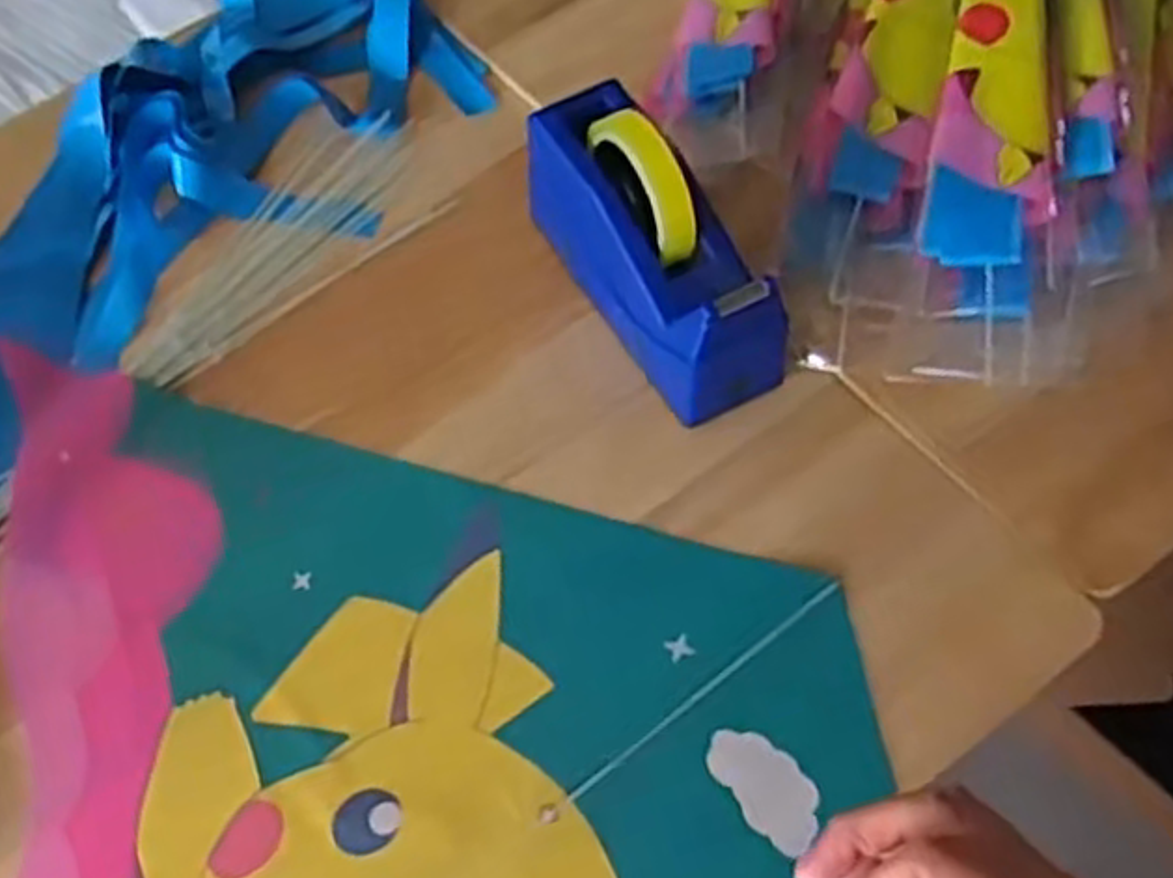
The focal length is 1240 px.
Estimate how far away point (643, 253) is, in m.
0.710
